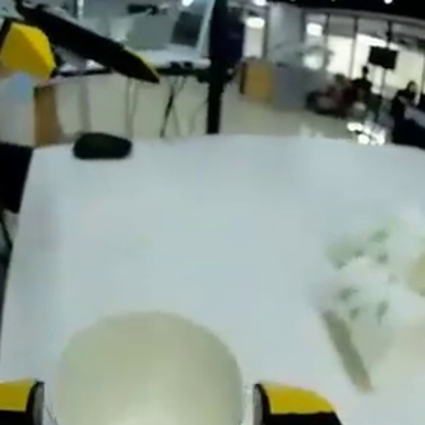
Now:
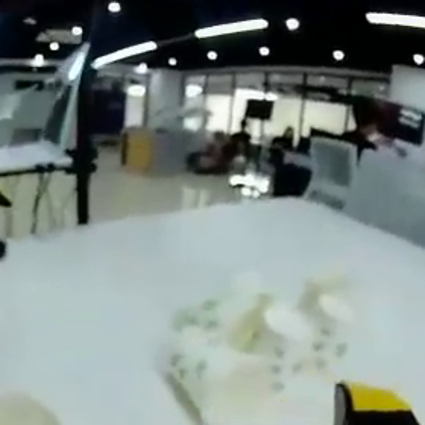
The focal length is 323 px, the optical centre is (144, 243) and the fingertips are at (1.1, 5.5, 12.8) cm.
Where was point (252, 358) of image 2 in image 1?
out of view
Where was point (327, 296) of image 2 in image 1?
out of view
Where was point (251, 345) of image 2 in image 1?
out of view
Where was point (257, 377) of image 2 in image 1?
out of view
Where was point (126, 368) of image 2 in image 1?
[279, 296]
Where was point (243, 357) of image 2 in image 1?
[424, 303]
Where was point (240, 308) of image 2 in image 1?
[412, 247]
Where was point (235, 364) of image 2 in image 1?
[420, 310]
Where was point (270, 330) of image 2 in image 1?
out of view
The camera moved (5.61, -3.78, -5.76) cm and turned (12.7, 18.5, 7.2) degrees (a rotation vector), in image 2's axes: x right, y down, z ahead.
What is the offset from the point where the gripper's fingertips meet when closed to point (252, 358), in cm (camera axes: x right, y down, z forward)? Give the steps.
Same point in image 1: out of view, so can't triangulate
Depth by eye ≈ 25.0 cm
Right of the camera ≈ 9.1 cm
Down from the camera ≈ 9.8 cm
From the fingertips = (right, down, depth) - fingertips = (9.1, 9.8, 25.0) - (1.1, 5.5, 12.8) = (8.0, 4.3, 12.2) cm
Would the fingertips close on that exact spot? no
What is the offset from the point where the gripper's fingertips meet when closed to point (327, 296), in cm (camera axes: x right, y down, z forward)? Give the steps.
Same point in image 1: out of view, so can't triangulate
Depth by eye ≈ 30.7 cm
Right of the camera ≈ 19.8 cm
Down from the camera ≈ 5.8 cm
From the fingertips = (right, down, depth) - fingertips = (19.8, 5.8, 30.7) - (1.1, 5.5, 12.8) = (18.7, 0.3, 17.9) cm
Would the fingertips close on that exact spot? no
